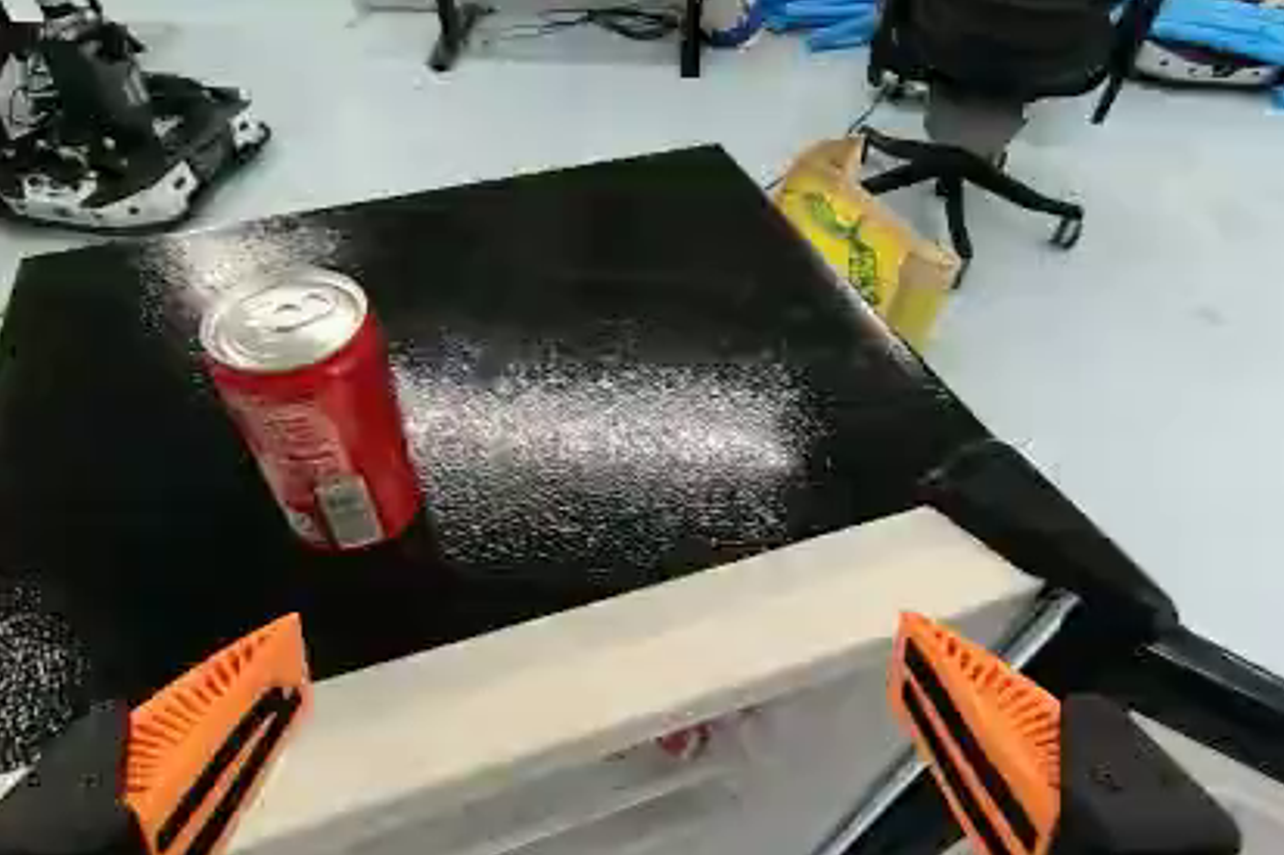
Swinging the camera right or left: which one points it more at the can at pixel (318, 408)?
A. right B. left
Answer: B.
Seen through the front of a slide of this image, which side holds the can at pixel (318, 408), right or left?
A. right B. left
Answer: B.
